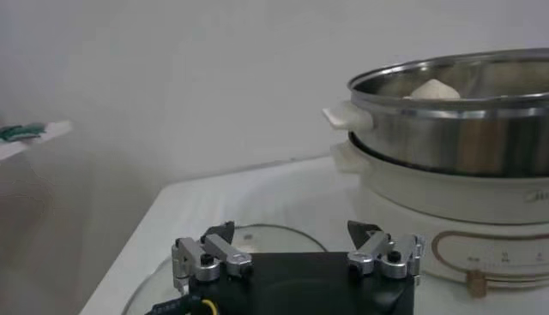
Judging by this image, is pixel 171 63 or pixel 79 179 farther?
pixel 79 179

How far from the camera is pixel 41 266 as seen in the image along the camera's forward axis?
2.665 ft

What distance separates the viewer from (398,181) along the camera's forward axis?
31.3 centimetres

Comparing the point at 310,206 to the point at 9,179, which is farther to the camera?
the point at 9,179

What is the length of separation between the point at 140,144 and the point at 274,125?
332 millimetres

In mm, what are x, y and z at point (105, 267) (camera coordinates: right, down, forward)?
(-507, 317, 826)

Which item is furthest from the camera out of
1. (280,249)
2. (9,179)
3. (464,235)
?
(9,179)

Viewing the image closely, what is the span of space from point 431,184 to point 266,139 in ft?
1.491

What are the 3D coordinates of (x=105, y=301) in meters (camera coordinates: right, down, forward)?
(-0.239, 0.197, 0.388)

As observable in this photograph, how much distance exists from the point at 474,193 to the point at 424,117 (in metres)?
0.088

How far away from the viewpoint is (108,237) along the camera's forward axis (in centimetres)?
78.6

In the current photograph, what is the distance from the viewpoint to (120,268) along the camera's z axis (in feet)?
1.464

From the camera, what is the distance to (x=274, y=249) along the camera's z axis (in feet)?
1.387

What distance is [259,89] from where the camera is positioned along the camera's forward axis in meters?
0.648

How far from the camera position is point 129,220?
76.5cm

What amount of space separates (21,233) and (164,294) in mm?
670

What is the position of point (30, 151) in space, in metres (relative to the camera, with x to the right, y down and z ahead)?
(-0.601, -0.022, 0.679)

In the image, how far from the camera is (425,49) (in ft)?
2.049

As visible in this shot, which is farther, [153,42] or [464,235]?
[153,42]

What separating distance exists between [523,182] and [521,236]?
62 mm

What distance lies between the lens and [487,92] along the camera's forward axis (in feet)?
1.444

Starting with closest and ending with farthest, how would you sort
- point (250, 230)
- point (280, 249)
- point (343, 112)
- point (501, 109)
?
1. point (501, 109)
2. point (343, 112)
3. point (280, 249)
4. point (250, 230)

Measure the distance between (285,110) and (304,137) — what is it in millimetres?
81
